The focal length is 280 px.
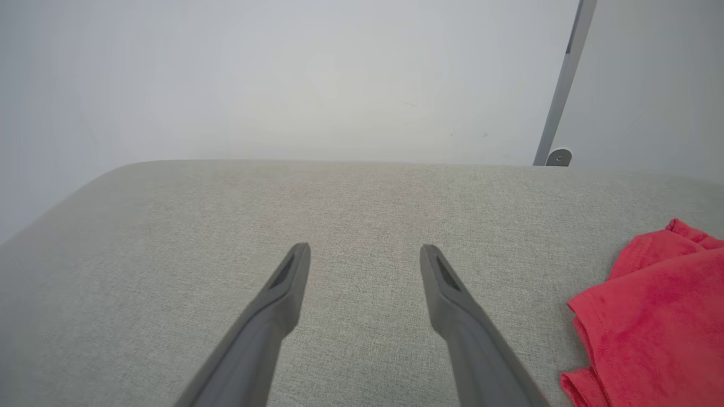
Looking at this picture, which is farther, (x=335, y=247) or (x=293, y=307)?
(x=335, y=247)

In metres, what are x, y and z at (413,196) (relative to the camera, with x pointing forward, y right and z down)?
(0.334, 0.063, -0.033)

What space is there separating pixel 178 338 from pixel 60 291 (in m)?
0.202

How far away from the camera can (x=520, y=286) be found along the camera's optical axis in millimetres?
225

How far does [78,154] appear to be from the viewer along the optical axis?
0.893m

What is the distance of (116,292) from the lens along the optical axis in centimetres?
28.8

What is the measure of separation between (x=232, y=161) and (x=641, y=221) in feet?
1.891

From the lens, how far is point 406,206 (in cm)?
31.8

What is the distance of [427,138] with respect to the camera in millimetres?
581

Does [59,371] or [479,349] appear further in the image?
[59,371]

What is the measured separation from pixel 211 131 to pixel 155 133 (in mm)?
194

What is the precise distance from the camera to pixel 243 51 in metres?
0.554

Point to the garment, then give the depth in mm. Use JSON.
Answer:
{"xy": [650, 321], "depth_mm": 171}

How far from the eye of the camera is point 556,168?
359mm

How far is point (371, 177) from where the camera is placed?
15.22 inches

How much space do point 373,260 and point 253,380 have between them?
0.206 metres

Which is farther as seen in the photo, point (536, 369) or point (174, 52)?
point (174, 52)

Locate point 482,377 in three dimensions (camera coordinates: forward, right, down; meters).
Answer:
(0.062, 0.028, 0.035)
